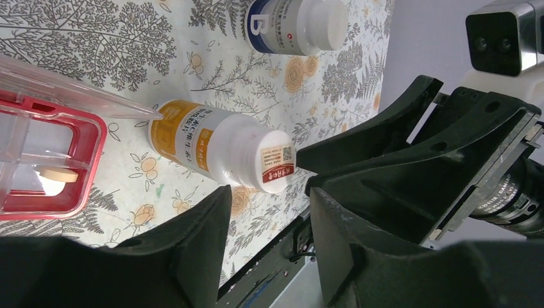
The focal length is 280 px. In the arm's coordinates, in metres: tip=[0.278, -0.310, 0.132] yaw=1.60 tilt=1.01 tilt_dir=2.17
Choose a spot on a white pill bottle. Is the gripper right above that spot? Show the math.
White pill bottle: at (216, 140)
Where the gripper would land: (223, 174)
Offset right in the image: about 0.005 m (as if seen from straight overhead; perspective puts the point's pixel left of the landing spot)
Offset up in the image: about 0.019 m
Image right, in the arm's axes = (cos(yaw), sin(yaw)) = (cos(1.60), sin(1.60)) = (-0.029, 1.000)
Image up, in the arm's axes = (-sin(yaw), cos(yaw)) = (-1.000, -0.029)
Move = offset right * image right + offset up * image up = 0.005 * (-0.029, 1.000) + 0.019 * (-1.000, -0.029) = (-0.019, 0.004) m
Target = tip + move = (0.278, -0.310) + (-0.019, 0.004) = (0.259, -0.306) m
Distance to move = sqrt((-0.019)^2 + 0.004^2) = 0.019 m
Lined up (within 0.02 m)? 0.019 < 0.02, so yes
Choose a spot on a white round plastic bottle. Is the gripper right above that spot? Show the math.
White round plastic bottle: at (293, 27)
Where the gripper would land: (223, 174)
Offset right in the image: about 0.112 m
Offset up in the image: about 0.087 m
Image right, in the arm's axes = (cos(yaw), sin(yaw)) = (cos(1.60), sin(1.60)) = (-0.029, 1.000)
Image up, in the arm's axes = (-sin(yaw), cos(yaw)) = (-1.000, -0.029)
Move = offset right * image right + offset up * image up = 0.112 * (-0.029, 1.000) + 0.087 * (-1.000, -0.029) = (-0.090, 0.109) m
Target = tip + move = (0.278, -0.310) + (-0.090, 0.109) = (0.188, -0.201) m
Distance to move = sqrt((-0.090)^2 + 0.109^2) = 0.141 m
Lined up (within 0.02 m)? 0.141 >= 0.02, so no
